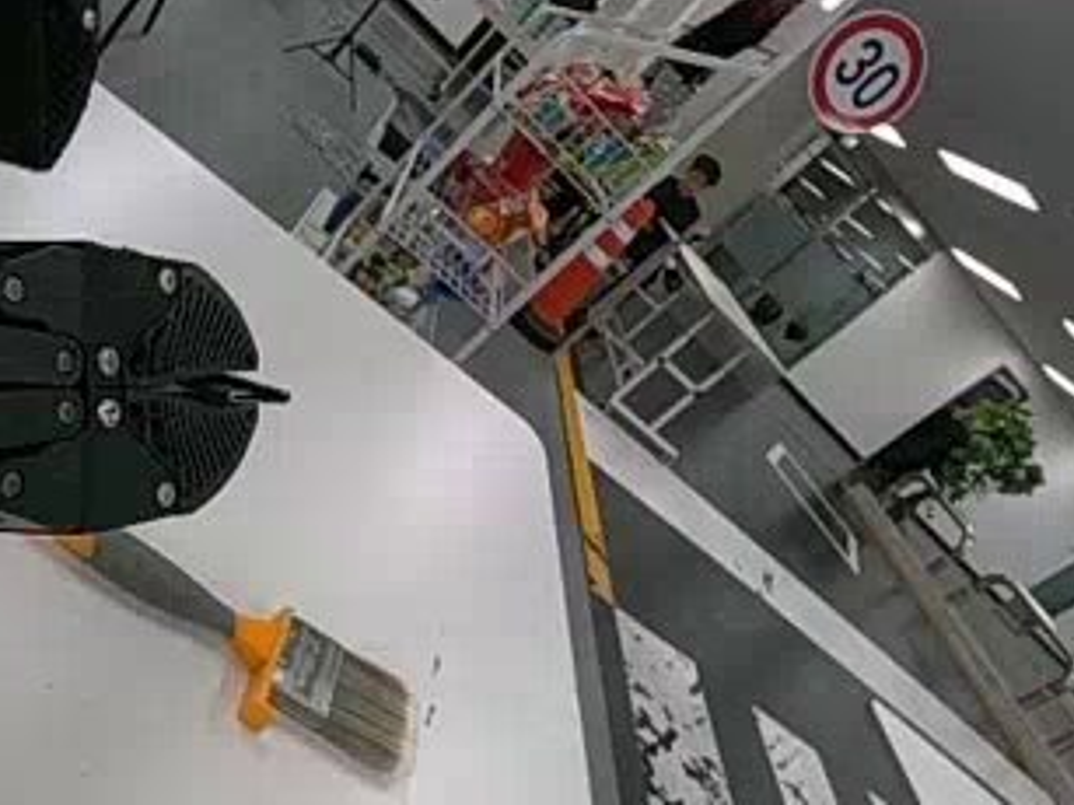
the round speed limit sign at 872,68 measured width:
16.6 in
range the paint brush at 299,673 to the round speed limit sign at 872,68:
126.6 in
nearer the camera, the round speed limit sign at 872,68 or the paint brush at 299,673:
the paint brush
